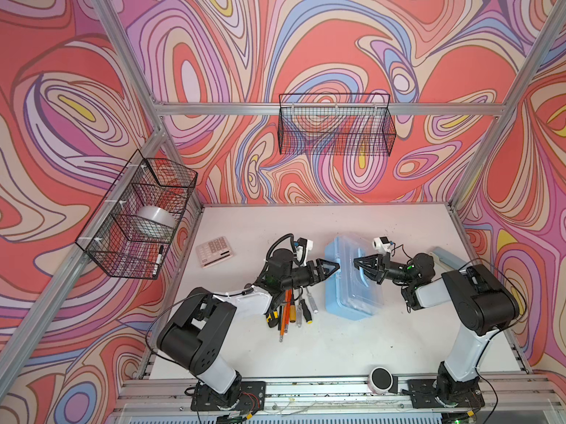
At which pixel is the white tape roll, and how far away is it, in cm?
(157, 224), 71.3 cm
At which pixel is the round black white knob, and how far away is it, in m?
(380, 380), 0.728 m
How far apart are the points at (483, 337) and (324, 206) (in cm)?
85.5
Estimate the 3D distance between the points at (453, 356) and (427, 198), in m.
0.811
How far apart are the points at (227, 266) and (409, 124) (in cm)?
86.5
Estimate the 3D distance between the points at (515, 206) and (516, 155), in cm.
17.0
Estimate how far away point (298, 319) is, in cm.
88.4
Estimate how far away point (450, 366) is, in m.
0.658
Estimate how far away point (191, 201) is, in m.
1.216
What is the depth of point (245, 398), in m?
0.735
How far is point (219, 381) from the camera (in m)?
0.597
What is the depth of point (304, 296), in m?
0.946
